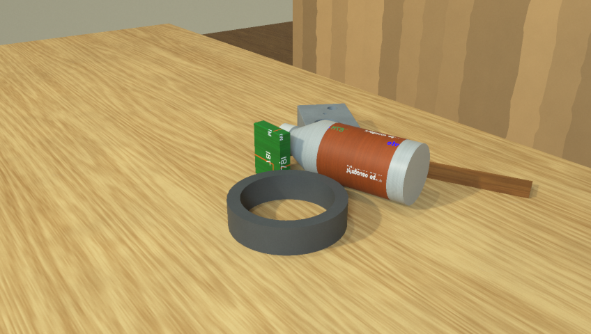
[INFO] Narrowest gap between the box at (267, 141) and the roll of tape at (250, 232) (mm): 11
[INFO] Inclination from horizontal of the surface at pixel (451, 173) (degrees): 2
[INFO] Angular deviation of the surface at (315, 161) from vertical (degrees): 1
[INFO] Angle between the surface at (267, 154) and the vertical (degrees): 0
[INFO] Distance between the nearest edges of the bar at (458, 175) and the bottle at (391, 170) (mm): 26
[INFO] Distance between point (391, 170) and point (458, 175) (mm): 99
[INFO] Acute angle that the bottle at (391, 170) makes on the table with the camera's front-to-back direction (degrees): 55
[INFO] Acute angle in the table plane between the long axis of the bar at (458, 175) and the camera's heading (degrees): 63
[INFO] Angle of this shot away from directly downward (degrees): 65
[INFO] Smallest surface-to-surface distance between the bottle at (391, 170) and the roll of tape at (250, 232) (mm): 13
